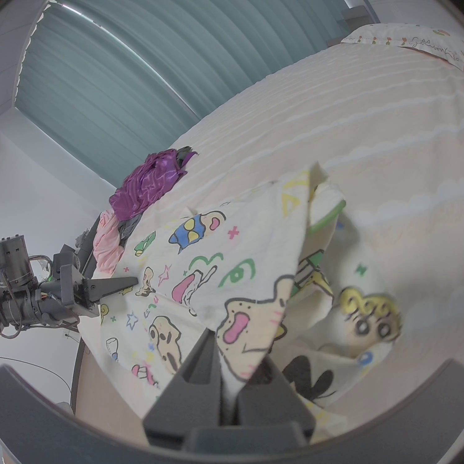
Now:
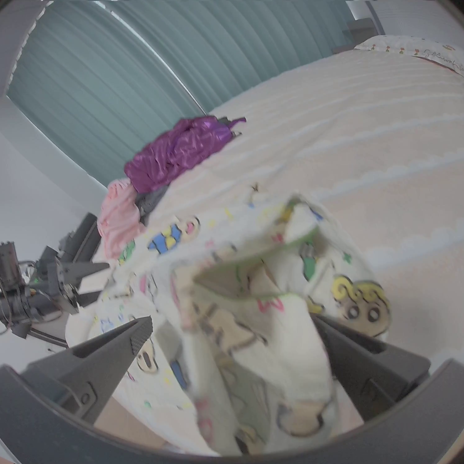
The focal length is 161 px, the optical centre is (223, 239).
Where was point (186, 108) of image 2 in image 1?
[182, 114]
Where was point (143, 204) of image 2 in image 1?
[123, 230]
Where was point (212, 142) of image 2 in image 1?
[164, 183]
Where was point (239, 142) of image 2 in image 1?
[179, 186]
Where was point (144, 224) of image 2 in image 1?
[123, 246]
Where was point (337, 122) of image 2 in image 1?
[224, 182]
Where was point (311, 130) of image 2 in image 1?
[208, 189]
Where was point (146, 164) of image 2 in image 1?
[123, 198]
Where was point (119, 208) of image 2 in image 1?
[105, 236]
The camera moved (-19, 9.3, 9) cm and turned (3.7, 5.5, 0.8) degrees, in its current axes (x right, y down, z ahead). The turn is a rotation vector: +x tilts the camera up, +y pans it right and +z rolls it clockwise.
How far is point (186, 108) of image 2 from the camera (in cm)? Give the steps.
In image 1: (182, 114)
Lens distortion: too large to triangulate
Depth ≈ 117.5 cm
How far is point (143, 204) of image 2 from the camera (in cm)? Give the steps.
In image 1: (123, 230)
Lens distortion: too large to triangulate
Depth ≈ 38.0 cm
